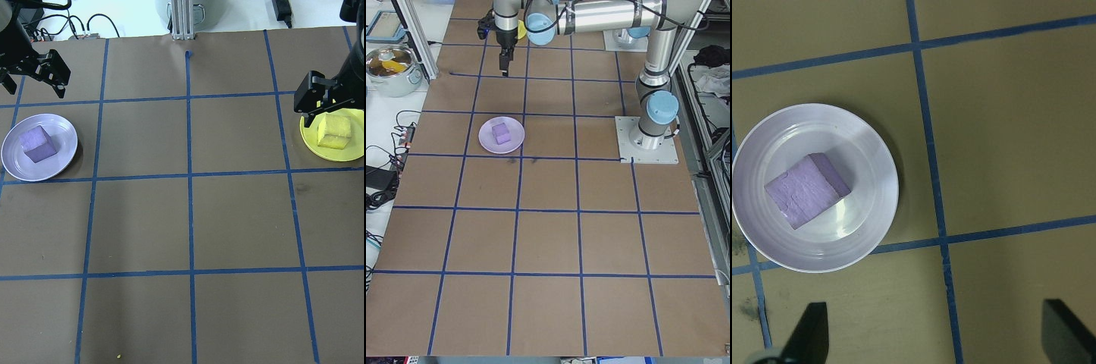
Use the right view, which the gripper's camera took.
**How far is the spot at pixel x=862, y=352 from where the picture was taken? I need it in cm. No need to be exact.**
about 45cm

